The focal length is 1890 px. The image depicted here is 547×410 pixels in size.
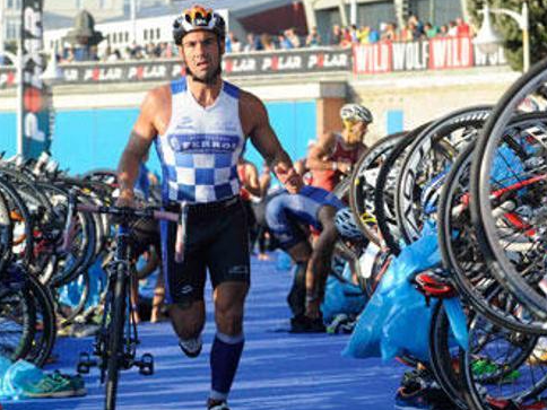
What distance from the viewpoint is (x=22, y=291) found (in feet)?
37.9

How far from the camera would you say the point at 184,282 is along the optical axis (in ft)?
31.5

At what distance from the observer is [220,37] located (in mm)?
9673

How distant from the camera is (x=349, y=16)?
254 feet

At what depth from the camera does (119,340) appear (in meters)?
9.18

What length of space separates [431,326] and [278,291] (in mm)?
13845

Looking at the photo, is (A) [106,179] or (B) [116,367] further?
(A) [106,179]

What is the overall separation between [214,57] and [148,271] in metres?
9.69

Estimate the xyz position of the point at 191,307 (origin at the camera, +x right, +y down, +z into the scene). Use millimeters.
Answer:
(-420, 528, 9701)

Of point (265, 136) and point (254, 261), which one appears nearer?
point (265, 136)

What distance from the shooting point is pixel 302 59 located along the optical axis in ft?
196

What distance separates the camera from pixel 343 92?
5947 cm

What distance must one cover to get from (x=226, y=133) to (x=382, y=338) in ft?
5.08

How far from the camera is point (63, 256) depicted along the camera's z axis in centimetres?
1442

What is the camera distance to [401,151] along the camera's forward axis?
10.7m

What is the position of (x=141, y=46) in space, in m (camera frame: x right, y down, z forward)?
(-4.97, -5.97, 71.36)

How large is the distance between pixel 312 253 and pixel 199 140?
21.3ft

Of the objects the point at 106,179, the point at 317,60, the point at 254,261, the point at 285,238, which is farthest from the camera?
the point at 317,60

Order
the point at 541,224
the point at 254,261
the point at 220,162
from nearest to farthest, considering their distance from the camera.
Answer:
1. the point at 541,224
2. the point at 220,162
3. the point at 254,261

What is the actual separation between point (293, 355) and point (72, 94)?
52934mm

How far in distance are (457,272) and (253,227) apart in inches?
978

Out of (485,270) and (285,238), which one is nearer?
(485,270)

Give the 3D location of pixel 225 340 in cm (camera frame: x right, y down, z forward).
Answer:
(-24, 69, 956)
